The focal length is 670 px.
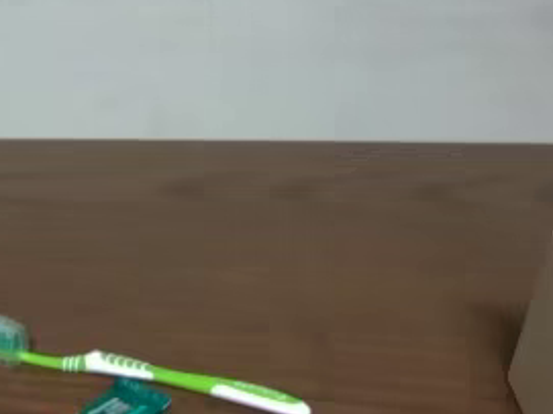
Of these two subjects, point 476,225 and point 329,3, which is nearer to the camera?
point 476,225

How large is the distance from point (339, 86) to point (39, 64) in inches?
10.52

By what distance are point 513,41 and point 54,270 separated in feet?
1.396

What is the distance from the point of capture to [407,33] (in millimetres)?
584

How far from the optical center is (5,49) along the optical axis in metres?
0.570

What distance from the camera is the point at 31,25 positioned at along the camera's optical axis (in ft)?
1.842

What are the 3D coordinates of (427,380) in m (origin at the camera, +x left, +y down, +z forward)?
(-0.079, 0.092, 0.356)

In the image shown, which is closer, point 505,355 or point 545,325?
point 545,325

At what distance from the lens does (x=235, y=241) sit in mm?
470

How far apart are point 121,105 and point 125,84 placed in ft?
0.066

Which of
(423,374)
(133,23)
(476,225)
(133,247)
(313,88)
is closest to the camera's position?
(423,374)

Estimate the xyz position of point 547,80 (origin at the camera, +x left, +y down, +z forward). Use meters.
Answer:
(-0.235, -0.110, 0.613)

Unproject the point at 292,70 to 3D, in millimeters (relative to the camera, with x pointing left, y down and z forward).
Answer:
(-12, -119, 595)

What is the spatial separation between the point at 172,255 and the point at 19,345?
0.132 meters

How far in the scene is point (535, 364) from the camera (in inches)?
12.75

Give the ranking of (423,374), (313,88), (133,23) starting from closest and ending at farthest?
(423,374) → (133,23) → (313,88)

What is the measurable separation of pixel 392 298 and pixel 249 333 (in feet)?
0.314

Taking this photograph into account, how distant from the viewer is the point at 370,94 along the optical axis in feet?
2.001

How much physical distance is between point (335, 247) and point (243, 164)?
14.7cm

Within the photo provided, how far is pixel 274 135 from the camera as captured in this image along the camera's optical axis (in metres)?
0.625

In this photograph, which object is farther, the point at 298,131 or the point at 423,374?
the point at 298,131

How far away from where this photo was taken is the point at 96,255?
0.445m

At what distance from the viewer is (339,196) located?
53.6 centimetres
